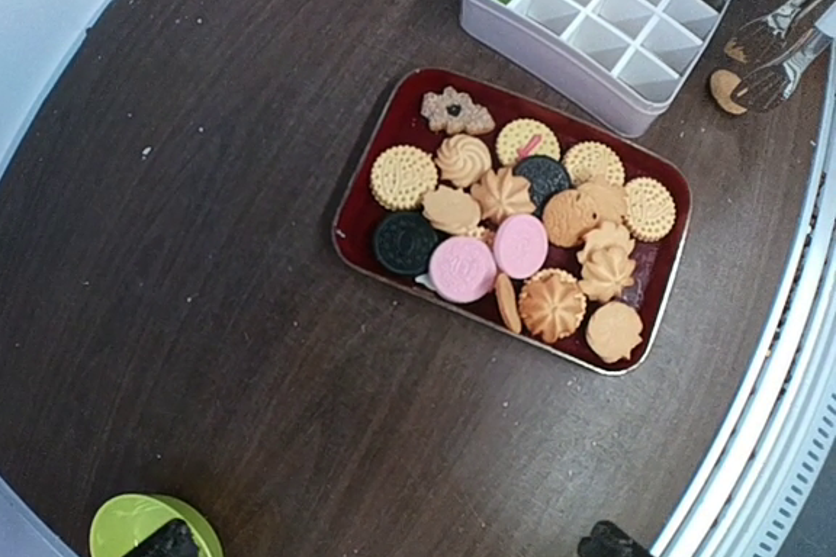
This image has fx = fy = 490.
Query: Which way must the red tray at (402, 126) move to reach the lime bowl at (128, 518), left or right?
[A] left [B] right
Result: A
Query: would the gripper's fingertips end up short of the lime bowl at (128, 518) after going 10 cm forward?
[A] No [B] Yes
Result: B
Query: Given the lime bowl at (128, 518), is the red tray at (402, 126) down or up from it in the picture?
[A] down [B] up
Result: B
